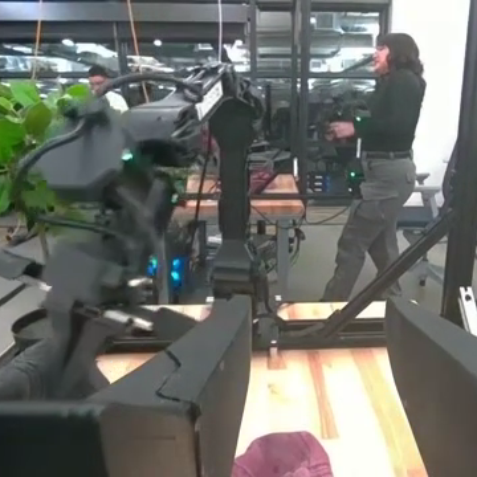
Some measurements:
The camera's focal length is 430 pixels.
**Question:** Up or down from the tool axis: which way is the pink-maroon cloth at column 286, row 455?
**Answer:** down

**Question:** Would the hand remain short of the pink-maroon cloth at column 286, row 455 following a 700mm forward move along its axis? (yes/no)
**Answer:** no

